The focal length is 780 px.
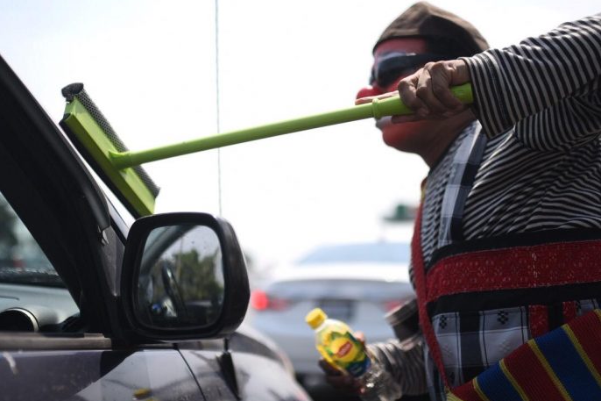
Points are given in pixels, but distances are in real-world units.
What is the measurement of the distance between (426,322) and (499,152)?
0.49 m

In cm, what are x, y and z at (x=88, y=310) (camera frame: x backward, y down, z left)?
(-168, 24, 47)

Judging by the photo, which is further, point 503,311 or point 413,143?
point 413,143

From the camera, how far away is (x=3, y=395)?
3.84 ft

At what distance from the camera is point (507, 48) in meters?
1.64

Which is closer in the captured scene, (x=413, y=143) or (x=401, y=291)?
(x=413, y=143)

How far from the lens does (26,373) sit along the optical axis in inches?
49.0

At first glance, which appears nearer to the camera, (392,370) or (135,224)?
(135,224)

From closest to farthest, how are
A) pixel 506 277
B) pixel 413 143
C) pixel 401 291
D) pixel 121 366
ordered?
1. pixel 121 366
2. pixel 506 277
3. pixel 413 143
4. pixel 401 291

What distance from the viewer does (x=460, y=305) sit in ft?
6.22

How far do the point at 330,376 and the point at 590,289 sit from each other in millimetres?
1003

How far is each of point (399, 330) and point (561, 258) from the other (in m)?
0.82

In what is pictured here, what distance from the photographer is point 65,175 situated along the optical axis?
1.63 meters

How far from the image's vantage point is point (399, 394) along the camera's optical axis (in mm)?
2620

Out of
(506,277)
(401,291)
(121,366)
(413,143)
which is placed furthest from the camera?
(401,291)

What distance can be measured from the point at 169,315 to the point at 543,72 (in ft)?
3.08

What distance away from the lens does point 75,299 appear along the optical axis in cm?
172

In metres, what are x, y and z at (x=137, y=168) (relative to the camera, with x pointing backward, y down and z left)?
(-1.98, -0.08, 0.42)

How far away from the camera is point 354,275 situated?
6.85m

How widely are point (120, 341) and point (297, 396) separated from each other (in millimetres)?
1074

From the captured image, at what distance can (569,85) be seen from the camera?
161 cm

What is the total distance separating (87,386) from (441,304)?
934mm

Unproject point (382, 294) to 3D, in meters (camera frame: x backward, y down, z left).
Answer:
(-6.71, 0.81, -0.70)
